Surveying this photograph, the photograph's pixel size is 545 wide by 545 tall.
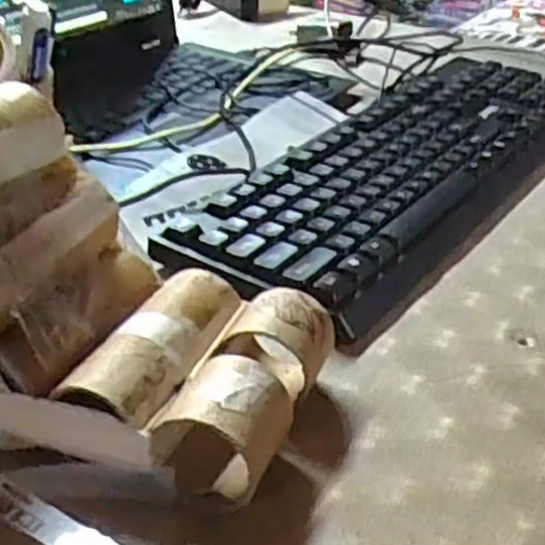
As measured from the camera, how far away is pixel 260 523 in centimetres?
27.4

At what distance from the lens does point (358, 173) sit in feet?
1.67

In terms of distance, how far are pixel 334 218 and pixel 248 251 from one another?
0.07 meters

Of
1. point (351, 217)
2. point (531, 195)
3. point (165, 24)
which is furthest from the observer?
point (165, 24)

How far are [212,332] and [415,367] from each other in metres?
0.11

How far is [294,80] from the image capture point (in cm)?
70.9

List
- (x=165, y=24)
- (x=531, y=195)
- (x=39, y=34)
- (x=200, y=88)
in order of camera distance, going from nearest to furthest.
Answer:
(x=39, y=34)
(x=531, y=195)
(x=200, y=88)
(x=165, y=24)

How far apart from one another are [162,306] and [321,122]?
1.135ft

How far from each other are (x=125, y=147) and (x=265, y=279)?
222 mm

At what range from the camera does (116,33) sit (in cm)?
74.7

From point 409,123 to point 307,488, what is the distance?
1.207ft

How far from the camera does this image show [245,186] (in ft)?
1.58

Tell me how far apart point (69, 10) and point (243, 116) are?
203 millimetres

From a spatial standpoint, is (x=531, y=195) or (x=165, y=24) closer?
(x=531, y=195)

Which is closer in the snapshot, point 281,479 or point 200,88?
point 281,479

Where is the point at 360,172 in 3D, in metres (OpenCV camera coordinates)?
(0.059, -0.067, 0.510)

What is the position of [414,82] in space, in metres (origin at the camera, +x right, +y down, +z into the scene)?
(0.123, -0.164, 0.665)

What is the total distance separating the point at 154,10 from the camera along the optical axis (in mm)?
772

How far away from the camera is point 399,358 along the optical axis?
376 mm

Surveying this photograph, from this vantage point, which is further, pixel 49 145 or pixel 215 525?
pixel 49 145

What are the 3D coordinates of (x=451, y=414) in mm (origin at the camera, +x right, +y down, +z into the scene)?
(81, 64, 337)

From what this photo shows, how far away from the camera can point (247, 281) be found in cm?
40.7

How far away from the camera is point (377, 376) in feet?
1.18
